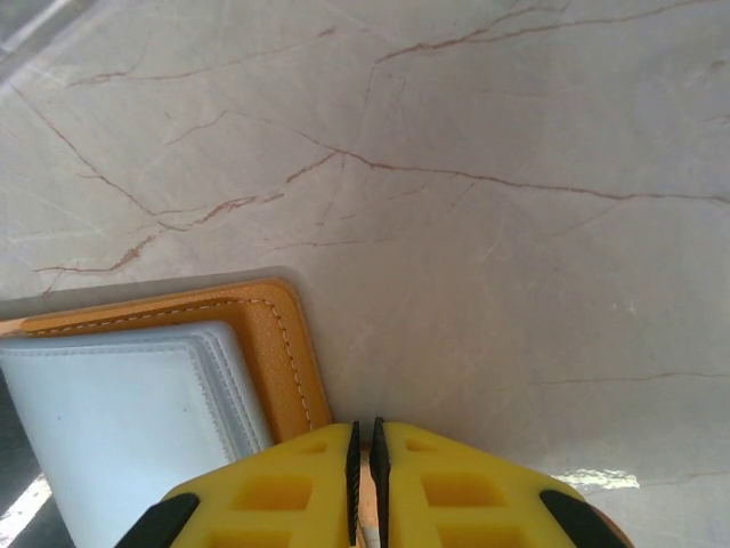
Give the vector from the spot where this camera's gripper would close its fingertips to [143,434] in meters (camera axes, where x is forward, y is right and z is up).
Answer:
(0.001, -0.047, 0.002)

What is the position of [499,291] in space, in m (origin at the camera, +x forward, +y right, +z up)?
(0.077, 0.024, -0.003)

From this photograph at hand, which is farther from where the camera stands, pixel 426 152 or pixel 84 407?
pixel 84 407

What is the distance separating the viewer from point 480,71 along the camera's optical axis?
65 millimetres

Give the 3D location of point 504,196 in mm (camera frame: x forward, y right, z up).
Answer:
(71, 23, 12)

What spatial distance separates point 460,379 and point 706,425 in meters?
0.04

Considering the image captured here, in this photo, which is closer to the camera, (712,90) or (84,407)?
(712,90)

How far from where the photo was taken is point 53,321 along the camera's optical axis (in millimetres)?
94

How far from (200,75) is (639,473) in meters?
0.11

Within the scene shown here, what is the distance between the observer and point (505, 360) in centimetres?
8.2

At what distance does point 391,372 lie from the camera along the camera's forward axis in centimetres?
8.7

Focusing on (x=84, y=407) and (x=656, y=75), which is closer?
(x=656, y=75)

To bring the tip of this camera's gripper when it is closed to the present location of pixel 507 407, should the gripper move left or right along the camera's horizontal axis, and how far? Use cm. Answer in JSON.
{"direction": "right", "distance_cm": 2.7}

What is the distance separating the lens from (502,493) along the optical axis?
0.06 meters

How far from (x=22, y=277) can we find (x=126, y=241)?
28 millimetres

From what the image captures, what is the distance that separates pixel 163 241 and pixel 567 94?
0.07m

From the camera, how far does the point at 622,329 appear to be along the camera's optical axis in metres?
0.08

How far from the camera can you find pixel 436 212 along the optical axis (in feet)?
0.24

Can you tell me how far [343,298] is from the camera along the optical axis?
8.2 cm

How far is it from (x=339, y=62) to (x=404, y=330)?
0.05m

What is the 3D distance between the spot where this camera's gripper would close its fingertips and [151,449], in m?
0.05

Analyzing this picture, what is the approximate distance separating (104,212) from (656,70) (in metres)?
0.09

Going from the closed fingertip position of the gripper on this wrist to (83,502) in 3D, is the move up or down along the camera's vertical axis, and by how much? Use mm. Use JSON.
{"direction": "down", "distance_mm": 18}

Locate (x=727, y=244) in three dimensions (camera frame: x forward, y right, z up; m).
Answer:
(0.068, 0.056, 0.005)

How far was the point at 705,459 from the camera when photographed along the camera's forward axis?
0.08 m
